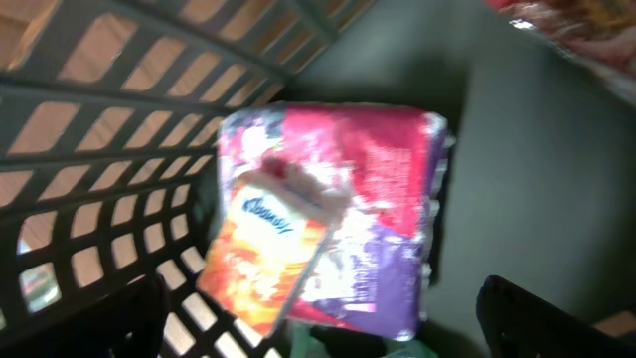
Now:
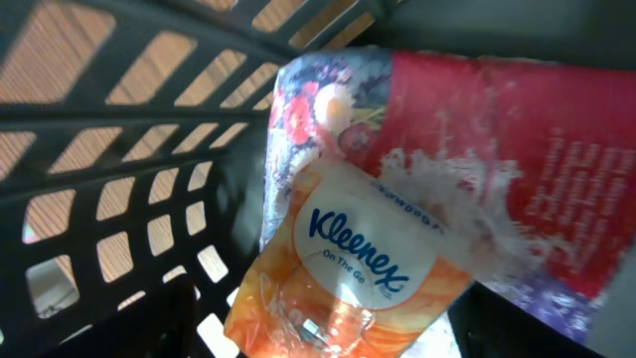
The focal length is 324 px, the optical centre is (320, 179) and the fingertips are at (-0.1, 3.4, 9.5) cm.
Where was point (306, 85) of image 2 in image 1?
[239, 128]
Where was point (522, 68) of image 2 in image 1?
[350, 111]
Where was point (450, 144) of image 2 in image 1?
[319, 155]
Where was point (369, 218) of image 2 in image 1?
[274, 198]
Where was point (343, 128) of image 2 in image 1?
[262, 152]
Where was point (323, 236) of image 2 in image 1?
[250, 211]
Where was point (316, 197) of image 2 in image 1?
[245, 190]
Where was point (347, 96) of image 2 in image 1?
[262, 133]
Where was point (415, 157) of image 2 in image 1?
[301, 164]
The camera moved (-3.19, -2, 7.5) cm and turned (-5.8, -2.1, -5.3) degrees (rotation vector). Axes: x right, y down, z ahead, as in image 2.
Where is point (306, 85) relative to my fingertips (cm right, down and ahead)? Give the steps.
In image 1: (239, 128)
Lens distortion: small
With the camera's turn undone = (239, 128) rotated by (5.8, 2.1, 5.3) degrees = (256, 87)
Parallax in x = 256 − 306 = -50 px
Pixels from centre = 256 − 320 = -64 px
Depth = (focal length × move right − pixels from centre × move ahead) / parallax = (324 × (-3.19) − (-64) × 7.5) / (-50) = (-1033.56 − (-480)) / (-50) = -553.56 / (-50) = 11.1 cm
Right of the camera = (x − centre x) × depth / focal length = (306 − 320) × 11.1 / 324 = -0.5 cm
Down from the camera = (y − centre y) × depth / focal length = (85 − 179) × 11.1 / 324 = -3.2 cm
Offset = (right, down, depth) − fingertips = (-0.5, -3.2, 11.1) − (-0.1, 3.4, 9.5) = (-0.4, -6.6, 1.6) cm
Between the fingers? no
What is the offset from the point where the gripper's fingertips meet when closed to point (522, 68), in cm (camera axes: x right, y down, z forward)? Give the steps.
In image 1: (350, 111)
Lens distortion: small
With the camera's turn undone = (350, 111) rotated by (5.8, 2.1, 5.3) degrees = (371, 79)
Parallax in x = 371 − 522 = -151 px
Pixels from centre = 371 − 320 = 51 px
Depth = (focal length × move right − pixels from centre × move ahead) / parallax = (324 × (-3.19) − 51 × 7.5) / (-151) = (-1033.56 − 382.5) / (-151) = -1416.06 / (-151) = 9.4 cm
Right of the camera = (x − centre x) × depth / focal length = (522 − 320) × 9.4 / 324 = 5.9 cm
Down from the camera = (y − centre y) × depth / focal length = (68 − 179) × 9.4 / 324 = -3.2 cm
Offset = (right, down, depth) − fingertips = (5.9, -3.2, 9.4) − (-0.1, 3.4, 9.5) = (6.0, -6.6, -0.1) cm
Between the fingers? no
